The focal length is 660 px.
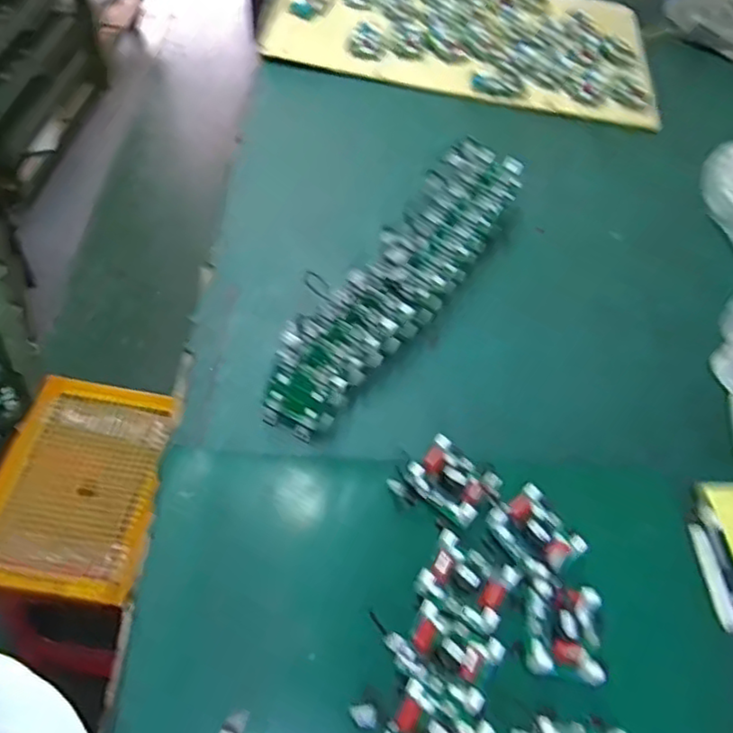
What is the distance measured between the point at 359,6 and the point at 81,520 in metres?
1.17

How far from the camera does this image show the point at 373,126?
122.8 cm

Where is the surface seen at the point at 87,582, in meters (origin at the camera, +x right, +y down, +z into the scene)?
(-0.387, 0.299, 0.910)

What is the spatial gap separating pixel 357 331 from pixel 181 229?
1.25 m

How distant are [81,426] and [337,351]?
49.1 cm

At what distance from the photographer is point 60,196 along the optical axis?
203.5cm

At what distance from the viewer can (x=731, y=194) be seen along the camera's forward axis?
1073 millimetres

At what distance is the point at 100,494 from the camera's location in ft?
3.31

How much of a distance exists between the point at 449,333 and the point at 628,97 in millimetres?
760

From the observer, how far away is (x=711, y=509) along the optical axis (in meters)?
0.81

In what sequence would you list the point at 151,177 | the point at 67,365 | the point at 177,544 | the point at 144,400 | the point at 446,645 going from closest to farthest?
the point at 446,645 → the point at 177,544 → the point at 144,400 → the point at 67,365 → the point at 151,177

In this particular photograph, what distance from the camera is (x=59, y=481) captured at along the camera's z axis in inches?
39.46

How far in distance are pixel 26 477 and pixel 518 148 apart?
3.412 ft

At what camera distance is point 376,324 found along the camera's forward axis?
33.36 inches

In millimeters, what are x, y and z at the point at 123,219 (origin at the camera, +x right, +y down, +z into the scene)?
(-726, -441, 1962)

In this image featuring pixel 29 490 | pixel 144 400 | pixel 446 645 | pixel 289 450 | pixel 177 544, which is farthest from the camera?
pixel 144 400

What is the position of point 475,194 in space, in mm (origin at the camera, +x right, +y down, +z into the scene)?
(169, -266, 1013)

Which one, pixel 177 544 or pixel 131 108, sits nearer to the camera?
pixel 177 544

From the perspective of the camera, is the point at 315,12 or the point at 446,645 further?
the point at 315,12

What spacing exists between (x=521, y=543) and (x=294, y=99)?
0.91 metres

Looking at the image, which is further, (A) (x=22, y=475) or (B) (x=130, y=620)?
(A) (x=22, y=475)

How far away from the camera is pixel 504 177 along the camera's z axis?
3.377 ft

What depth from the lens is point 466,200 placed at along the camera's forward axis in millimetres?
1003
